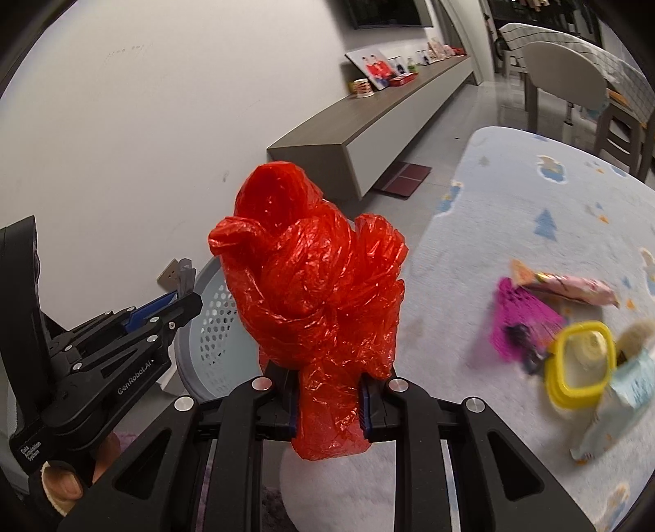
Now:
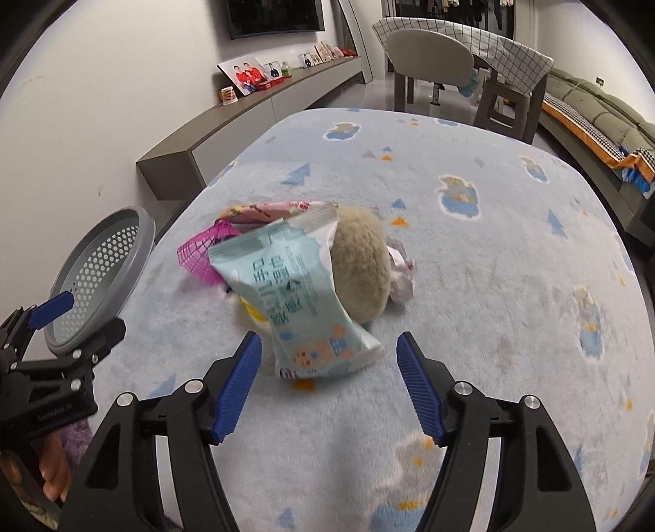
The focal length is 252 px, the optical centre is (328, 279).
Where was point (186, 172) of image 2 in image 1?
[336, 168]
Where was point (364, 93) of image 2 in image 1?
[476, 94]
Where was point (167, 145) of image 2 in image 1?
[308, 135]
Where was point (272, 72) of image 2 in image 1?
[398, 67]
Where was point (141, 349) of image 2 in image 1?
hidden
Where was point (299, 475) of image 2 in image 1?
out of view
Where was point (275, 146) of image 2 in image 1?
[496, 172]
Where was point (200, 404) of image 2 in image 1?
on the gripper
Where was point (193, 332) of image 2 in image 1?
hidden
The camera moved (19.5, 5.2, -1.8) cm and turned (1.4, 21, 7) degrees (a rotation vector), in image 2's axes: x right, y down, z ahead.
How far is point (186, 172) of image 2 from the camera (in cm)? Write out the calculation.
In image 1: (336, 168)
Lens distortion: too large to triangulate
Depth ~ 66.1 cm
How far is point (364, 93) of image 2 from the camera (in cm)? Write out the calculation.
In image 1: (476, 94)
Lens distortion: too large to triangulate
Depth ~ 207.0 cm
